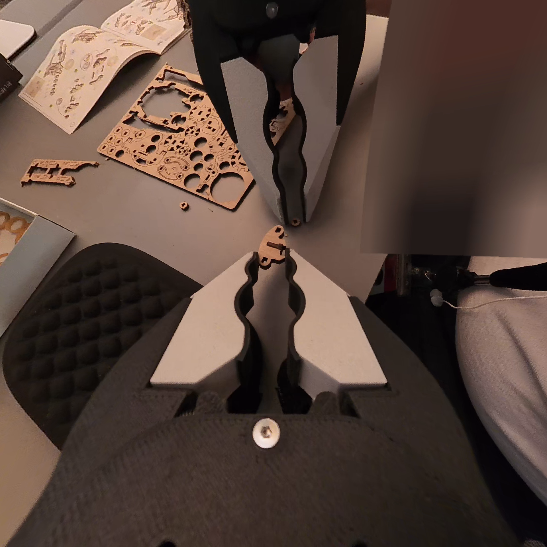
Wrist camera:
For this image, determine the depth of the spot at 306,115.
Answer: The depth is 0.140 m.
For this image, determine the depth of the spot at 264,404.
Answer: The depth is 0.145 m.
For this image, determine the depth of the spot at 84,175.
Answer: The depth is 0.238 m.
